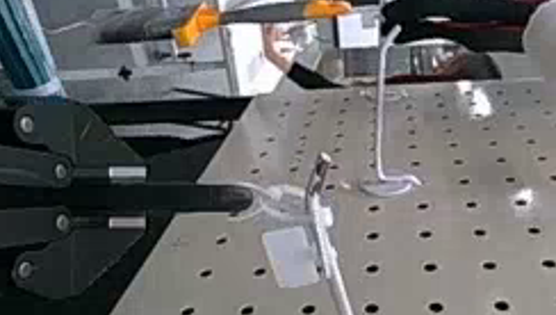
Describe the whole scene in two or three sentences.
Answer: A black mechanical gripper enters from the left and reaches toward a thin metal rod with a pale rectangular tag beside it. Behind it is a grey metal panel full of holes, with another slender metal rod standing further back. The background is cluttered, with black and orange items near the top.
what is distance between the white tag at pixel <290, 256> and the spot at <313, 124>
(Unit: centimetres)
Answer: 29.6
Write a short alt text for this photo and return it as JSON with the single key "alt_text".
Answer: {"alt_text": "A black robotic gripper reaching toward a metal rod with a pale tag, in front of a perforated metal panel"}
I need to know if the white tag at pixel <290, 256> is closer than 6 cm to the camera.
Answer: no
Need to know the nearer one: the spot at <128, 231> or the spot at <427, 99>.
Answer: spot at <128, 231>
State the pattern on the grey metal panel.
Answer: Rows of evenly spaced dark holes
